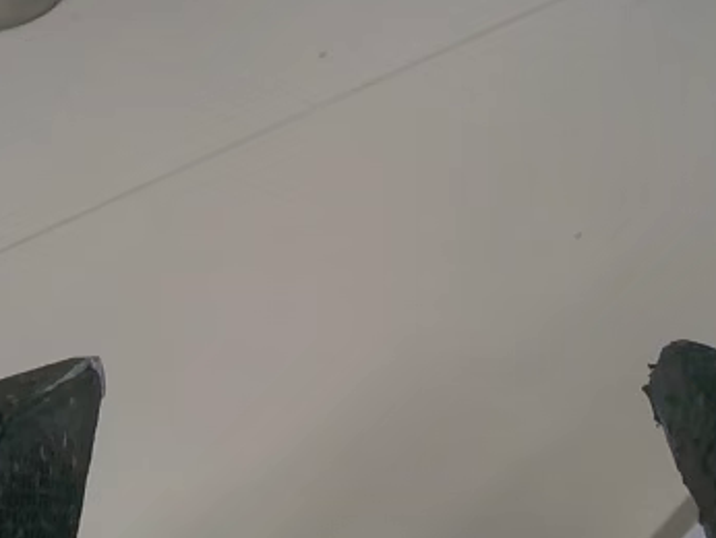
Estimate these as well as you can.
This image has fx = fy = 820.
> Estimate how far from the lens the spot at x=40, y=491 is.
7.8 cm
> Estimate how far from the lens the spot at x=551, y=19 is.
37.0 cm
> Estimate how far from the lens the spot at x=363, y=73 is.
33.8 cm
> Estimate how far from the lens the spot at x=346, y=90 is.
33.1 cm
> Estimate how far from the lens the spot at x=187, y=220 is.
28.1 cm
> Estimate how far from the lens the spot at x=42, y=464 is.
7.9 cm
